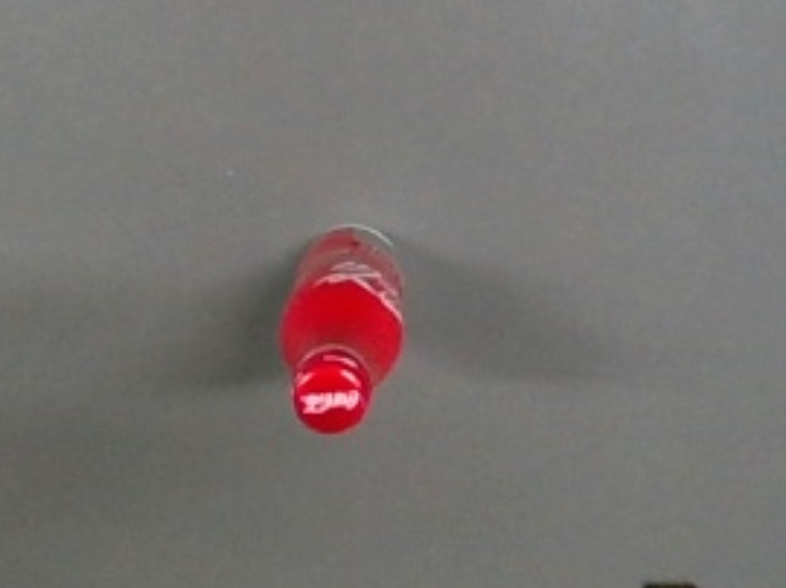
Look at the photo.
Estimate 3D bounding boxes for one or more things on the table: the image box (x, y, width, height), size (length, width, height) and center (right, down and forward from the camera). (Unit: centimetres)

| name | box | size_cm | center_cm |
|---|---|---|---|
| red soda bottle | [279, 227, 126, 207] | [4.6, 4.3, 18.6] | [-2.0, 0.4, 48.6] |

